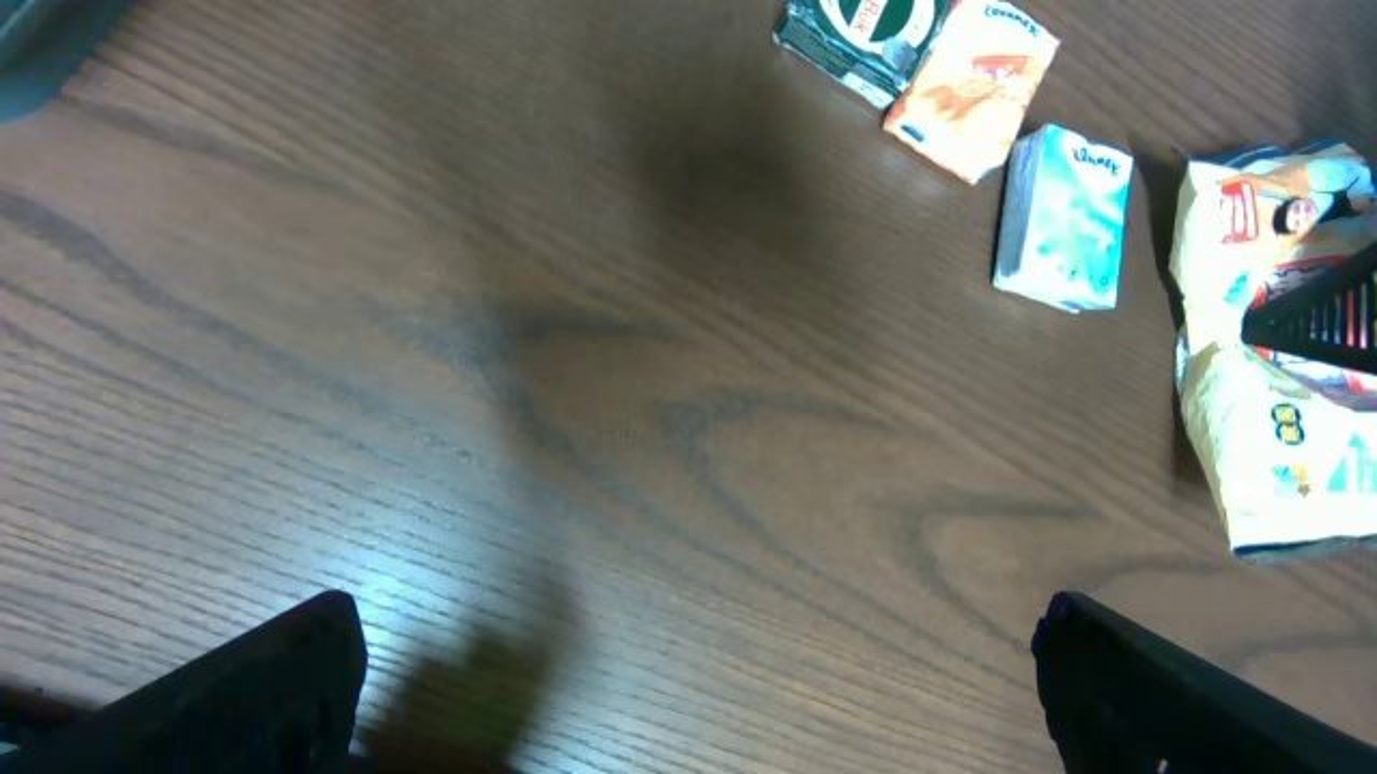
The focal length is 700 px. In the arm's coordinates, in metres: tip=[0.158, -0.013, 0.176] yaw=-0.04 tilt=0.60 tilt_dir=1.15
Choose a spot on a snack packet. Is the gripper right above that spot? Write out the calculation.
Snack packet: at (863, 39)
Going straight down, the gripper lands at: (572, 516)
Offset right in the picture ≈ 0.111 m
Offset up in the picture ≈ 0.198 m
Picture right, in the arm's axes = (cos(yaw), sin(yaw)) = (cos(-0.04), sin(-0.04)) = (0.999, -0.040)
Picture up, in the arm's axes = (-sin(yaw), cos(yaw)) = (0.040, 0.999)
Move = offset right × picture right + offset up × picture up = 0.111 × (0.999, -0.040) + 0.198 × (0.040, 0.999) = (0.119, 0.193) m
Goal = tip + move = (0.158, -0.013) + (0.119, 0.193) = (0.277, 0.180) m
Length of the move = √(0.119² + 0.193²) = 0.227 m
Lined up (within 0.02 m)? 0.227 ≥ 0.02, so no
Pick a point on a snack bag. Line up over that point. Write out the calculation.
Snack bag: at (958, 110)
Going straight down, the gripper lands at: (572, 516)
Offset right in the picture ≈ 0.157 m
Offset up in the picture ≈ 0.174 m
Picture right, in the arm's axes = (cos(yaw), sin(yaw)) = (cos(-0.04), sin(-0.04)) = (0.999, -0.040)
Picture up, in the arm's axes = (-sin(yaw), cos(yaw)) = (0.040, 0.999)
Move = offset right × picture right + offset up × picture up = 0.157 × (0.999, -0.040) + 0.174 × (0.040, 0.999) = (0.164, 0.168) m
Goal = tip + move = (0.158, -0.013) + (0.164, 0.168) = (0.322, 0.155) m
Length of the move = √(0.164² + 0.168²) = 0.235 m
Lined up already (within 0.02 m)? 0.235 ≥ 0.02, so no
